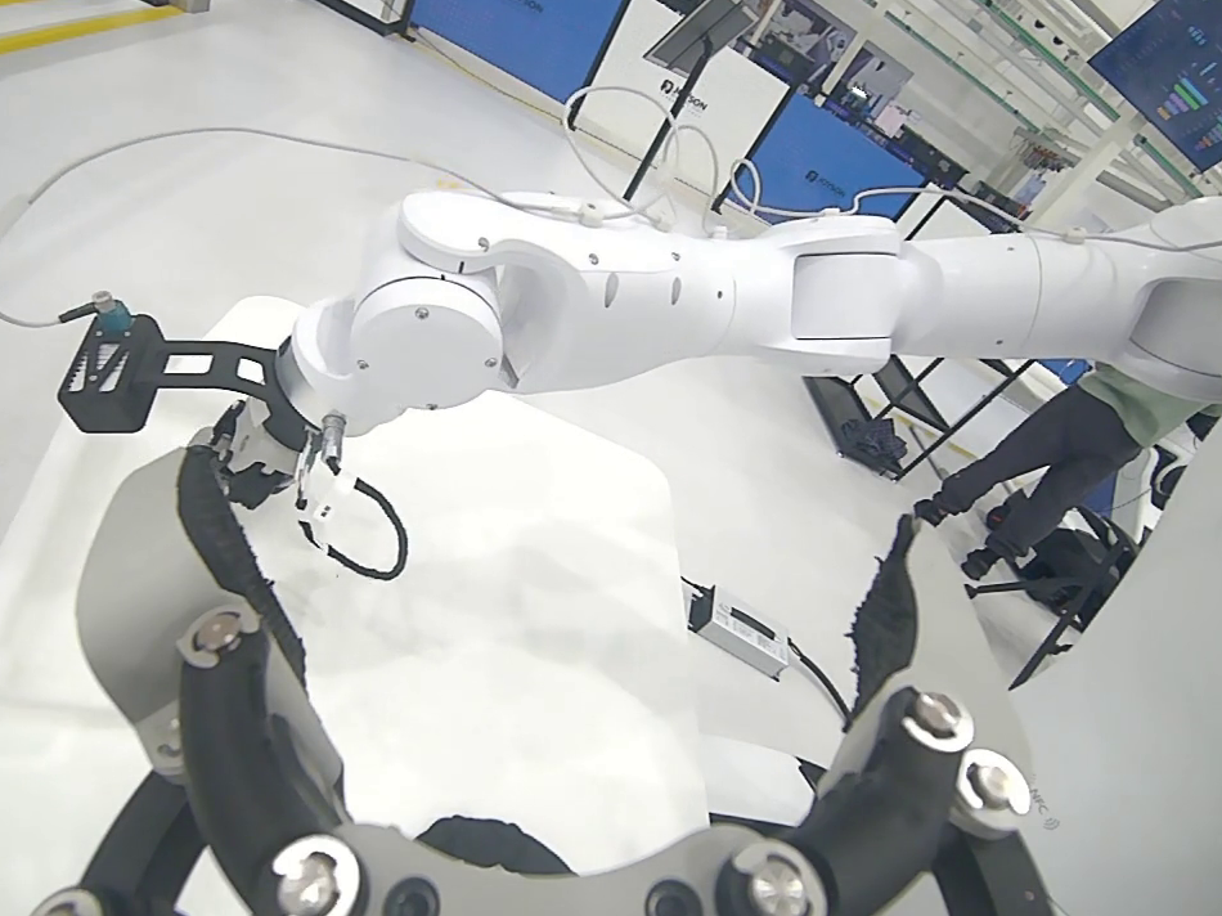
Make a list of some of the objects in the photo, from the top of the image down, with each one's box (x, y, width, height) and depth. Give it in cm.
wall-mounted display screen: [839, 41, 73, 70], 514.9 cm
blue partition panel: [751, 95, 173, 124], 455.4 cm
black chair: [965, 506, 175, 184], 193.3 cm
white power adapter: [686, 584, 109, 95], 163.9 cm

